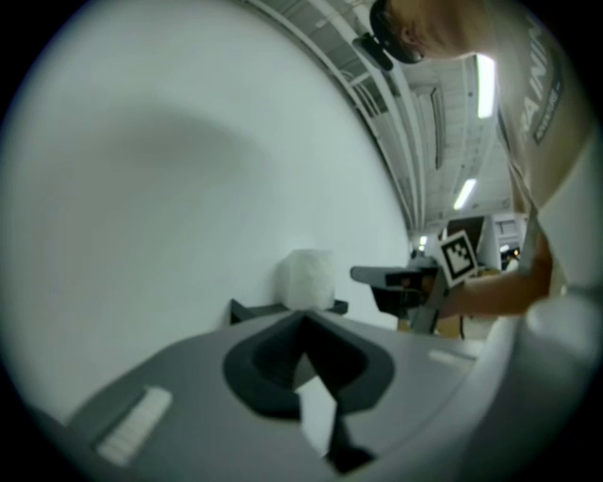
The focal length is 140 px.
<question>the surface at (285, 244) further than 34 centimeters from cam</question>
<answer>no</answer>
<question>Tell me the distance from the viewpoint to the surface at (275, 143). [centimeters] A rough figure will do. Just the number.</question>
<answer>28</answer>
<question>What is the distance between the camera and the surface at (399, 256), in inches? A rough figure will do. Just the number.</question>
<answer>62</answer>
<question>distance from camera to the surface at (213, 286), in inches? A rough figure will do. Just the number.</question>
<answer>7</answer>
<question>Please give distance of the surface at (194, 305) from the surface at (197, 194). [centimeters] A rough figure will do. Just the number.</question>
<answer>15</answer>
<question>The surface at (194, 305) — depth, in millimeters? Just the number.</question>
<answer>149</answer>
